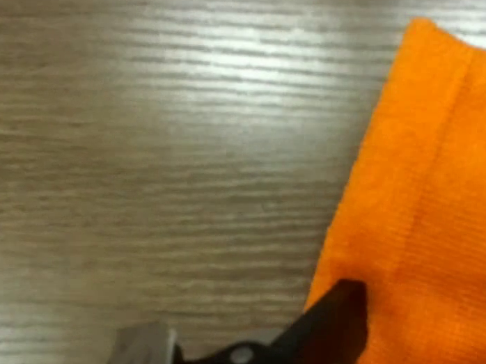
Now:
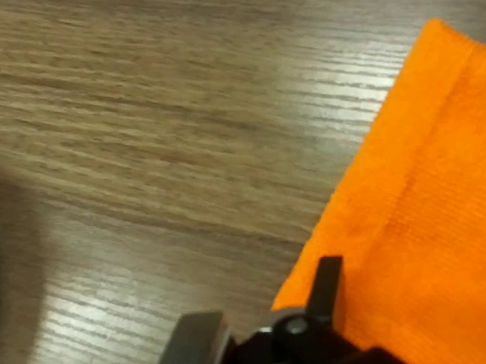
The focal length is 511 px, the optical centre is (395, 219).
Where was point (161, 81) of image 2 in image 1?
out of view
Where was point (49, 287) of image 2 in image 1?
out of view
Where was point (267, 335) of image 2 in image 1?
on the gripper
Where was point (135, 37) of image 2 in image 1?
out of view
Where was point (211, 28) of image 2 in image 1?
out of view
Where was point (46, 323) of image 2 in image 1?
out of view
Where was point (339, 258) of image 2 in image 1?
on the gripper
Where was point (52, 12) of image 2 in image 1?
out of view
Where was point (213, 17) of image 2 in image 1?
out of view
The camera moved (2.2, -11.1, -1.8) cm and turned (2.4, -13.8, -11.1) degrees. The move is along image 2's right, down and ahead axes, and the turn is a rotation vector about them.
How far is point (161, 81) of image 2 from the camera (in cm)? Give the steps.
Match in image 1: out of view, so can't triangulate
Depth by eye ≈ 21.1 cm
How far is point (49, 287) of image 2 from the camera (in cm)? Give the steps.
Match in image 1: out of view, so can't triangulate
Depth by eye ≈ 21.9 cm
